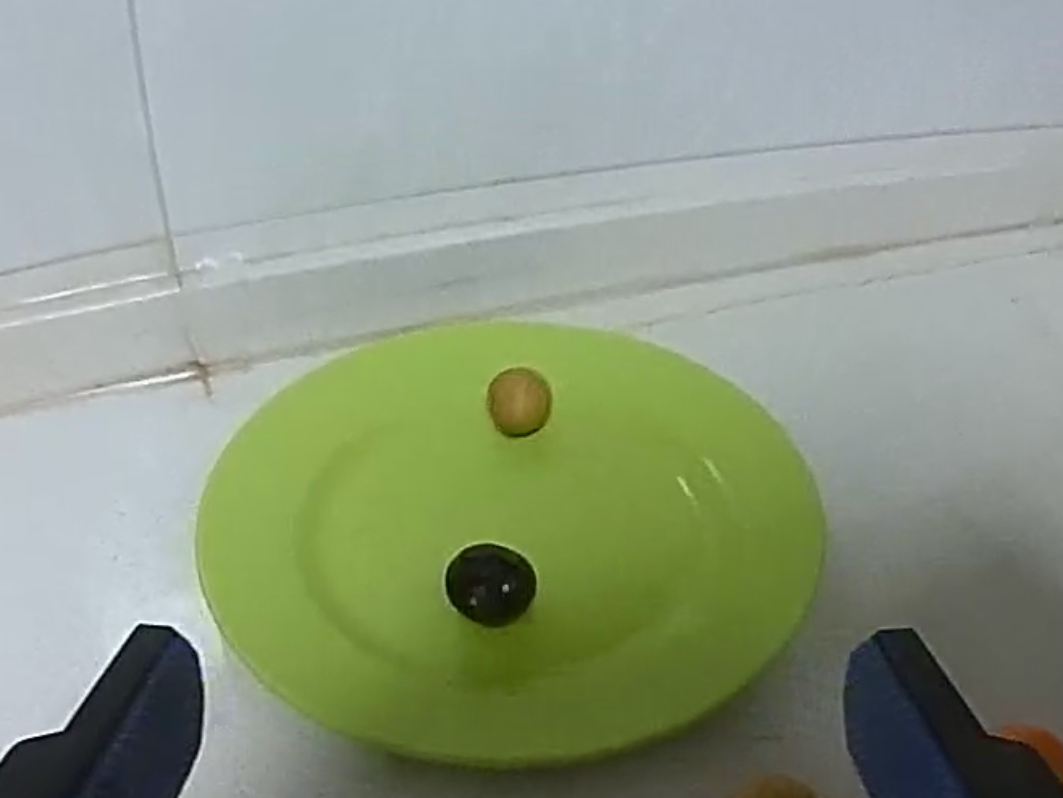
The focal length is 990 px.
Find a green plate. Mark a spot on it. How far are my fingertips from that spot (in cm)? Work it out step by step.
Where the fingertips would meet: pixel (520, 633), depth: about 13.1 cm
Green plate: pixel (664, 509), depth: about 36.1 cm
Forward = object depth - fingertip depth = 36.1 - 13.1 = 23.0 cm
Right of the fingertips: about 5.3 cm
Down from the fingertips: about 1.5 cm
Straight-line distance = sqrt(forward^2 + right^2 + down^2) = sqrt(23.0^2 + 5.3^2 + 1.5^2) = 23.7 cm
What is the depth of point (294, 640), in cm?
29.9
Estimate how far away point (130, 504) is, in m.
0.37
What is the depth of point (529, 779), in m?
0.28
